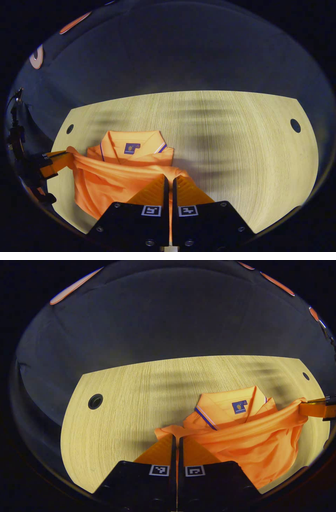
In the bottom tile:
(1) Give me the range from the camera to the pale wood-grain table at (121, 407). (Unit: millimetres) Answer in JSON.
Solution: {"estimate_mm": 274}
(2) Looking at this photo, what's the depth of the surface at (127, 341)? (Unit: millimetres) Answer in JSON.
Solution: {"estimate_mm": 294}
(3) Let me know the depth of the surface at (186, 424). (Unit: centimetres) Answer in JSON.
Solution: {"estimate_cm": 22.2}
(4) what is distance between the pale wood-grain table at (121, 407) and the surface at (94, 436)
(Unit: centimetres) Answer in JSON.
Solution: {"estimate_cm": 12.8}
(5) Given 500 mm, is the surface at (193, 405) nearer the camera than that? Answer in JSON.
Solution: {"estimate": true}
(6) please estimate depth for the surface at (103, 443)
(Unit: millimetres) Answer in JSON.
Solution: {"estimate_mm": 213}
